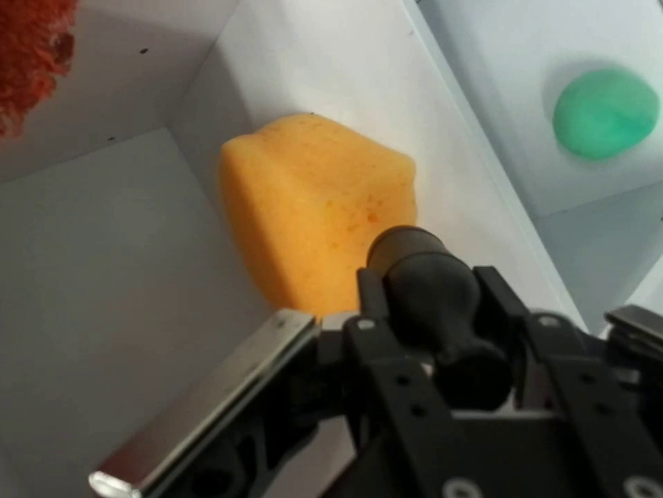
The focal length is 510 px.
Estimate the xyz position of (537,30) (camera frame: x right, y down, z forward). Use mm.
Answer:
(167, -177, 408)

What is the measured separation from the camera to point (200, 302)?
1.367 feet

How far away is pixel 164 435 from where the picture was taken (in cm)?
8.9

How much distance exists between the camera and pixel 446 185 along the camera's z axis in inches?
9.45

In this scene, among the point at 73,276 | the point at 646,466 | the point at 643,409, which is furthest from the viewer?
the point at 73,276

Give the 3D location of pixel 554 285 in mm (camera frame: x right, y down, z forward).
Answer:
(100, 16, 225)

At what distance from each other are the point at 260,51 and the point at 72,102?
0.119 metres

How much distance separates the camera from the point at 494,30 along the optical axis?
436 millimetres

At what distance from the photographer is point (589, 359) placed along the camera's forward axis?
4.06 inches

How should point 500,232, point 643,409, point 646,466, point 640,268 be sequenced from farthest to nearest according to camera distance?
point 640,268 → point 500,232 → point 643,409 → point 646,466

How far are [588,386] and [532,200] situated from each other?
406mm

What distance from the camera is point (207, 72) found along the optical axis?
0.354 meters

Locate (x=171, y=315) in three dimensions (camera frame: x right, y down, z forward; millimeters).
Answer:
(-127, 53, 406)

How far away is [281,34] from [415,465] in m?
0.259

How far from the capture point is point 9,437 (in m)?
0.346

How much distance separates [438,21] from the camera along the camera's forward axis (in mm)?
473

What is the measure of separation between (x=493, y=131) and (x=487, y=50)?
72 mm

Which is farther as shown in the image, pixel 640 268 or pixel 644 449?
pixel 640 268

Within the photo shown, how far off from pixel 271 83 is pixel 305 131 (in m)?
0.058

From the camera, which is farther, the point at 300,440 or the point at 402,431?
the point at 300,440

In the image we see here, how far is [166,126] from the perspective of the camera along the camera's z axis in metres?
0.426

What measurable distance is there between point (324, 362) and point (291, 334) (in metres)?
0.010

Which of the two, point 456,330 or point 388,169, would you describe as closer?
point 456,330
